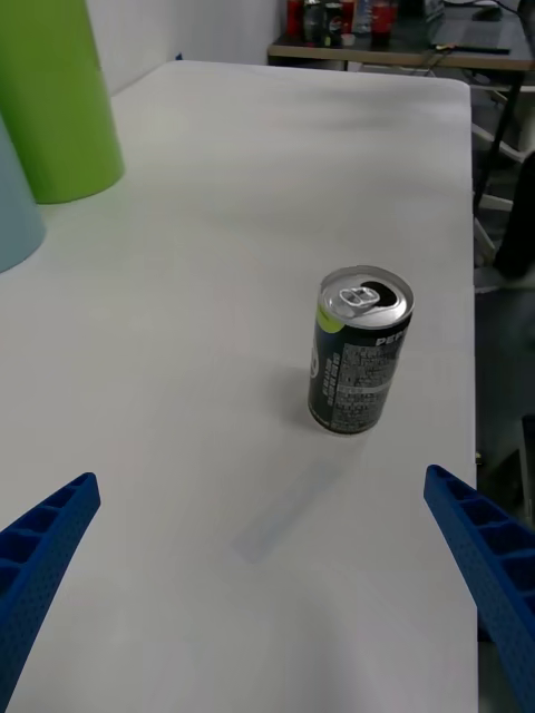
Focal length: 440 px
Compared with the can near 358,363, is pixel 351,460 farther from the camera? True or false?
true
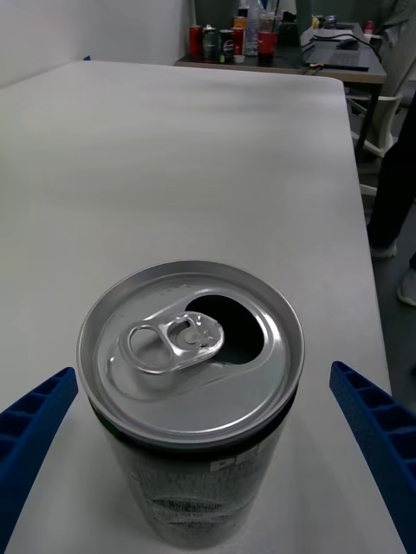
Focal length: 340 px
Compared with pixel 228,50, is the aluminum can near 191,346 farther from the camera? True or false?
false
